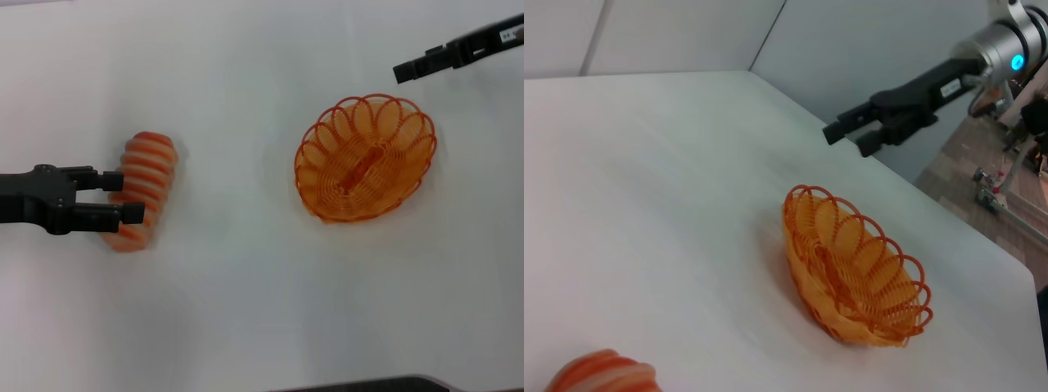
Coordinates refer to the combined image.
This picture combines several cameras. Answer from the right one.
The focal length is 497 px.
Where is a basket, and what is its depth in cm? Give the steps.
Position in the image: (855, 278)
Opposite edges: (782, 215), (915, 335)
Span in the image = √((915 - 782)² + (335 - 215)²) = 179 px
Real span ≈ 15.2 cm
Distance from the camera = focal length · real span / span in the image = 497 · 15.2 / 179 = 42.2 cm
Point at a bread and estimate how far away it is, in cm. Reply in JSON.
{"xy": [602, 372], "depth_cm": 22.2}
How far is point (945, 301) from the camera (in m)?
0.56
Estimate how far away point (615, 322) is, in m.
0.31
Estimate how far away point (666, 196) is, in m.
0.45
